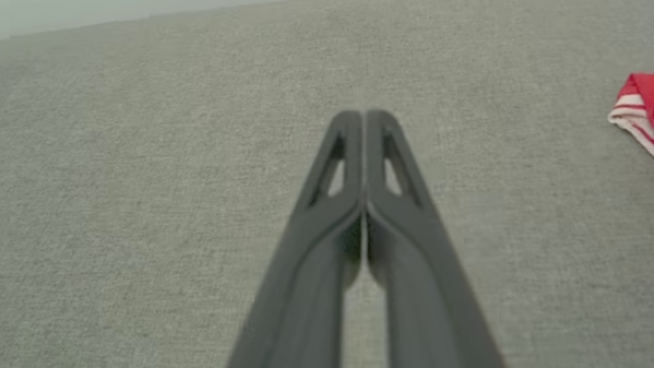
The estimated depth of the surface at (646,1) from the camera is 37 centimeters.
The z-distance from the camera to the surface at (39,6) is 73 centimeters.
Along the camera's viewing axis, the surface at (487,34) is 37 centimeters out.
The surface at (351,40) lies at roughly 40 centimeters from the camera.
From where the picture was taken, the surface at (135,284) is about 27 centimeters away.
